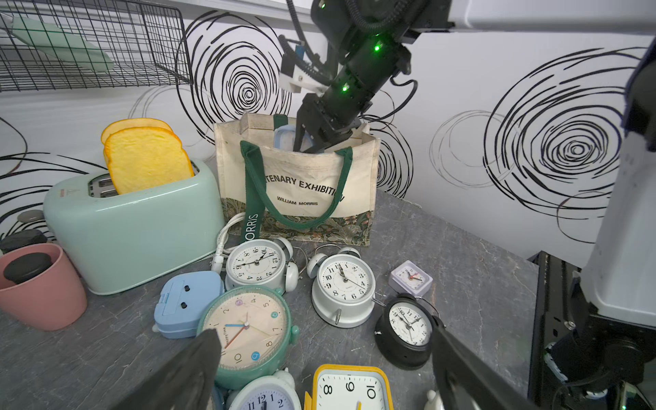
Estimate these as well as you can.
**Question:** For an observer opposite the camera and looking at it, does the white square alarm clock located at (411, 281) appear to the right of the mint-green toaster?
**Answer:** no

**Question:** If I nudge the white square alarm clock located at (411, 281) closer to the blue alarm clock located at (190, 291), which way does it travel in the photo, left or right?
**Answer:** left

**Question:** For the mint-green toaster to stay on its side of the gripper but get farther away, must it move left or right in the camera's view?
**Answer:** left

